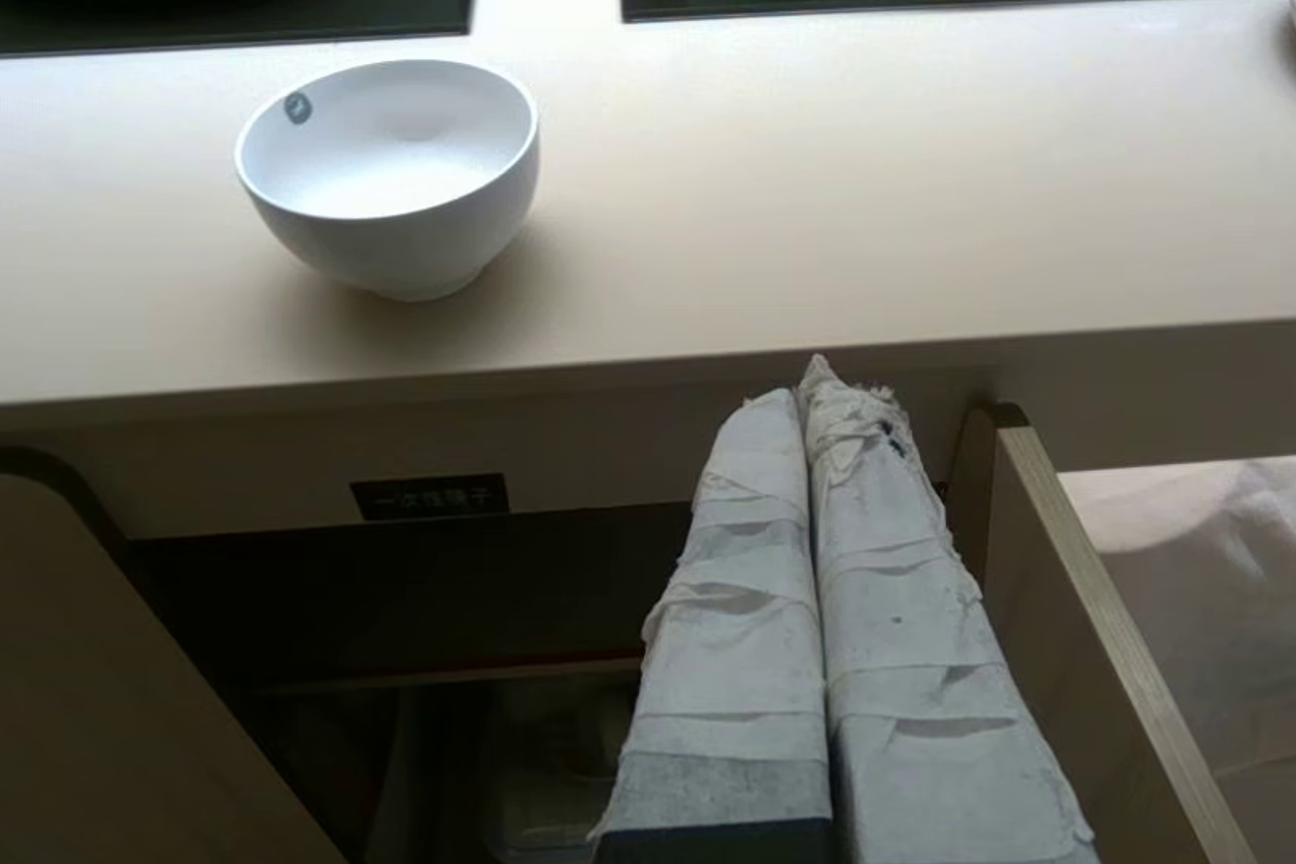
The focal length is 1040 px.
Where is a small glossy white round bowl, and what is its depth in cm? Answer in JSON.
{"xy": [389, 150], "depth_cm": 44.4}
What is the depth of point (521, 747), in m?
0.940
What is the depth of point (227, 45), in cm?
54.8
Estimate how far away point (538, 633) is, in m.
0.817
